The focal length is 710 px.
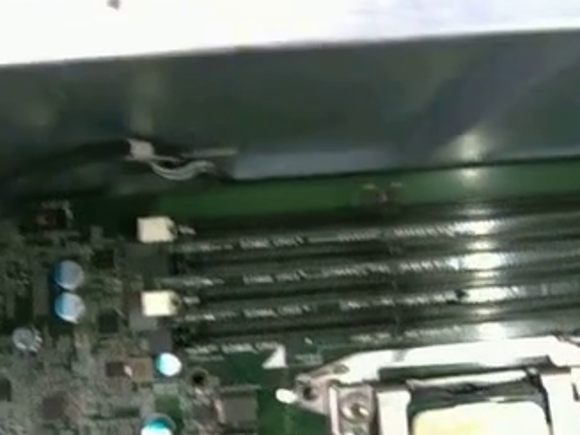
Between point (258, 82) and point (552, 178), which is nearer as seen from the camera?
point (258, 82)

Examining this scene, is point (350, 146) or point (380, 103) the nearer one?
point (380, 103)

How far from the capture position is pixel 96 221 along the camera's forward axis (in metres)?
0.207

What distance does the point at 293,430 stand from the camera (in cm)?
20.8

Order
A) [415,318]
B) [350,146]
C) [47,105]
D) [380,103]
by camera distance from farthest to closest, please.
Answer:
[415,318], [350,146], [380,103], [47,105]

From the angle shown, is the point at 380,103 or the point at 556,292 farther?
the point at 556,292

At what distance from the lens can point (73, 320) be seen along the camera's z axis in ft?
0.665

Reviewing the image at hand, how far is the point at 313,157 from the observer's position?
0.648ft

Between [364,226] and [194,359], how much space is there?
0.211 feet

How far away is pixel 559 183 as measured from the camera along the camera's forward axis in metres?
0.222

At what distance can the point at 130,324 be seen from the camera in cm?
20.4

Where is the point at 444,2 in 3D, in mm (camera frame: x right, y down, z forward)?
(14, -20, 67)

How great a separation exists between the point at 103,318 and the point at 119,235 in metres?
0.025

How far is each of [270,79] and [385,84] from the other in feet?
0.076

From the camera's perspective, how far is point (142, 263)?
19.2 centimetres

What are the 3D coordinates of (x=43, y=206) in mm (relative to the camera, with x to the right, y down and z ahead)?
(-74, -3, 205)

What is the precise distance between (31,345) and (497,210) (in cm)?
14.4

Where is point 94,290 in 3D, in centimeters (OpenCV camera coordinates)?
(-5.8, 2.1, 20.5)

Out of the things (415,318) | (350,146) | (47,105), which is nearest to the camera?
(47,105)

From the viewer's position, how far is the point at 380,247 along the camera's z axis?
0.214m

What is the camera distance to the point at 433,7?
67 millimetres

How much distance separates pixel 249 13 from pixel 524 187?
17.3 cm
